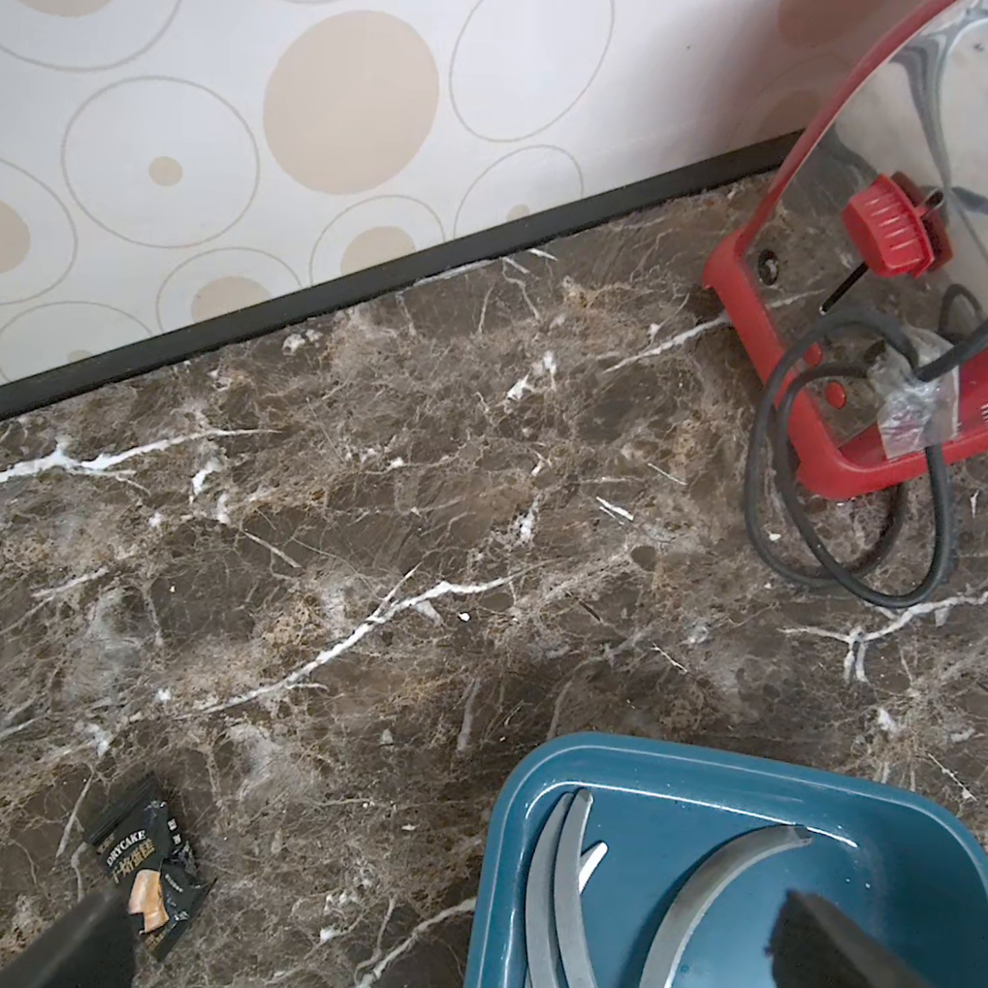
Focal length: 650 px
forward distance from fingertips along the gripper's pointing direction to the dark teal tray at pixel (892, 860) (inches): 7.3
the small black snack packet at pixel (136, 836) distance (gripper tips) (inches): 13.0
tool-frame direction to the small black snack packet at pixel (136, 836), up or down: down
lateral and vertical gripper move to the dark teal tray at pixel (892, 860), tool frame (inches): right: 9.5; down: 8.3
